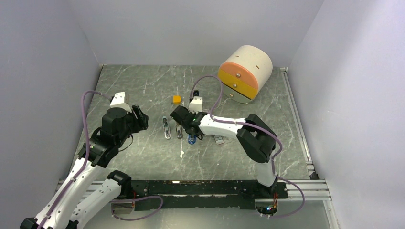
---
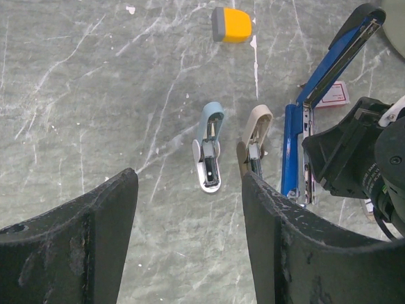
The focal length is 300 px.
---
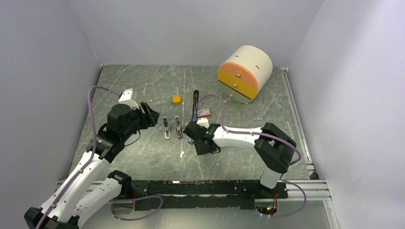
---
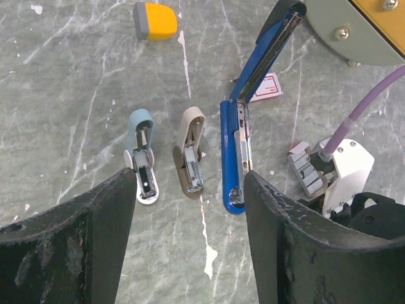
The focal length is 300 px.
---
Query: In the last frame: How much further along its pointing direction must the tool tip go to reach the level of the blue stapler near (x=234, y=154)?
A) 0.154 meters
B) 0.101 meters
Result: A
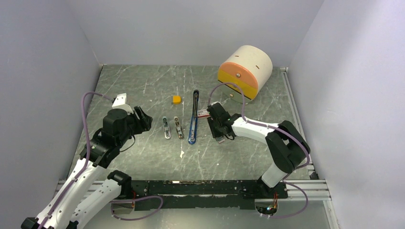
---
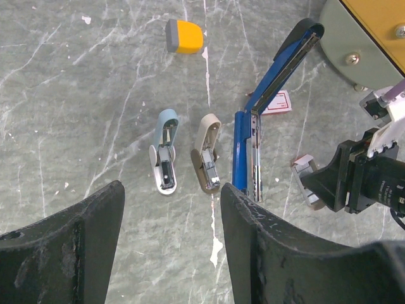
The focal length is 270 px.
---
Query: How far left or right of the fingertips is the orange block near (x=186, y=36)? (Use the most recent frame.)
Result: 0.008 meters to the right.
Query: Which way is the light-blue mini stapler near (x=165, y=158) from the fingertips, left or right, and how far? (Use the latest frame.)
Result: 0.017 meters to the left.
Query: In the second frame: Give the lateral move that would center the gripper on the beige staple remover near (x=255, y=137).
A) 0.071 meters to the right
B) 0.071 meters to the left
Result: A
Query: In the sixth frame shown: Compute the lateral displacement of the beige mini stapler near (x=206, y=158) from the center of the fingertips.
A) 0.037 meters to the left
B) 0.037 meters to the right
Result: B
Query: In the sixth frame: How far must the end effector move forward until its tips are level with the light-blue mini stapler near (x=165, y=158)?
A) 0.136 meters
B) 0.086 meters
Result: A
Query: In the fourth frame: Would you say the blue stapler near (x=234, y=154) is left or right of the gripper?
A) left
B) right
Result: B
